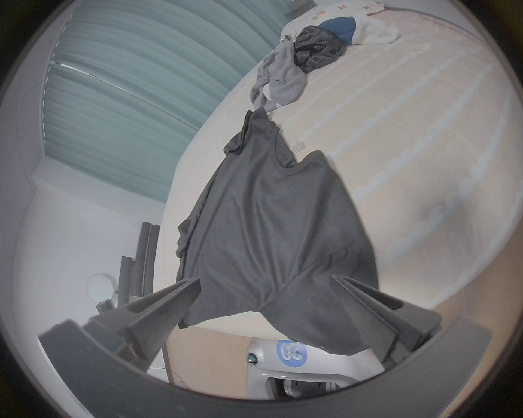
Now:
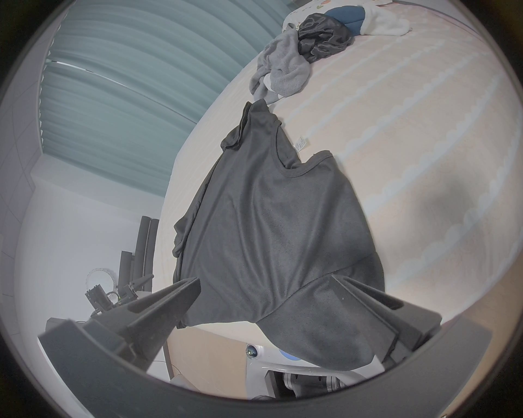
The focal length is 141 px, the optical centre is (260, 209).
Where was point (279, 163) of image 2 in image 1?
[278, 164]
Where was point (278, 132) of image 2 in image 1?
[277, 137]
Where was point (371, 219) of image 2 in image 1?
[360, 207]
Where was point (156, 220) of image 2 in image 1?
[157, 226]
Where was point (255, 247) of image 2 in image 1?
[257, 239]
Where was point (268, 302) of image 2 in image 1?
[271, 289]
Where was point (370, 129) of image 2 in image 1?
[357, 131]
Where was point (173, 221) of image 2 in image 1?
[176, 223]
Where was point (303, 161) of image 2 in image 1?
[299, 160]
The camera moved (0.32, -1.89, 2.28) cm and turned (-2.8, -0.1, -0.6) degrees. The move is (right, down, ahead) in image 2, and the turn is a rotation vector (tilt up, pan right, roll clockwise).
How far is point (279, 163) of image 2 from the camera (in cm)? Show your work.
Match in image 1: (278, 164)
Lens distortion: small
Without the rotation = (278, 164) rotated by (2.8, 0.1, 0.6) degrees = (279, 156)
Parallax in y = 156 - 163 = -7 px, too small to triangulate
Depth by eye ≈ 22.9 cm
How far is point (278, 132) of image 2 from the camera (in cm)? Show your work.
Match in image 1: (277, 137)
Lens distortion: too large to triangulate
Depth by eye ≈ 24.8 cm
